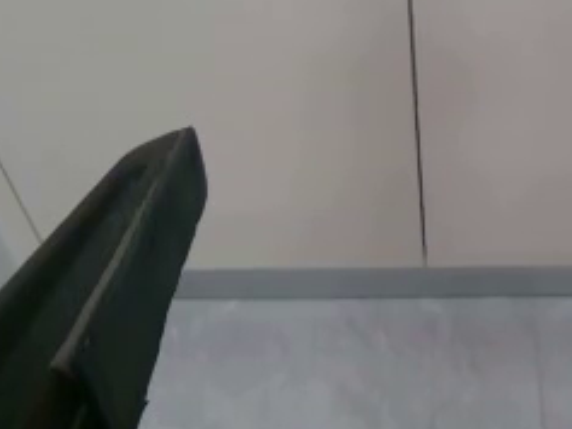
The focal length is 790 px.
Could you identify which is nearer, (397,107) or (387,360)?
(397,107)

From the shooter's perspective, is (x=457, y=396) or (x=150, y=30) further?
(x=457, y=396)

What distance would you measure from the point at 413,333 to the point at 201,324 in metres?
0.261

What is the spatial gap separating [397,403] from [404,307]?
130 millimetres

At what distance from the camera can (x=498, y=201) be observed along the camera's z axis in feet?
2.602

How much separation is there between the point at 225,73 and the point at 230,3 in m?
0.071

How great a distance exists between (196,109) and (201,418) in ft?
1.215

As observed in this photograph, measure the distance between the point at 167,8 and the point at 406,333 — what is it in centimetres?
48.6

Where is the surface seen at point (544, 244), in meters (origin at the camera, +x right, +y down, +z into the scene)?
(0.280, 0.033, 0.831)

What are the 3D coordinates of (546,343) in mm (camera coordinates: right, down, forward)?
(310, 155, 913)

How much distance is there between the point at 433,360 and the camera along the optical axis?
92.8cm

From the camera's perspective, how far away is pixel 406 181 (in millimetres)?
787

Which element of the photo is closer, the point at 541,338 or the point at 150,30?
the point at 150,30

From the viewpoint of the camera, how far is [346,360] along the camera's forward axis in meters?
0.950

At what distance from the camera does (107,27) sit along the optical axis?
697 mm

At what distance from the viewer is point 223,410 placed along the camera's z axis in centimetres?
93.2

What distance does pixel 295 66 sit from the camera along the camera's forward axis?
70.1cm

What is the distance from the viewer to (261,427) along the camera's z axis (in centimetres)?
90.9

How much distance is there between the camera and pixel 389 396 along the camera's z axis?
905 millimetres

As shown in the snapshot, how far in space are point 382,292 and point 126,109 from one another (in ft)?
1.317

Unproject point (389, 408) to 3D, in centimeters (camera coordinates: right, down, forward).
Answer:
(11.8, 21.8, 89.6)
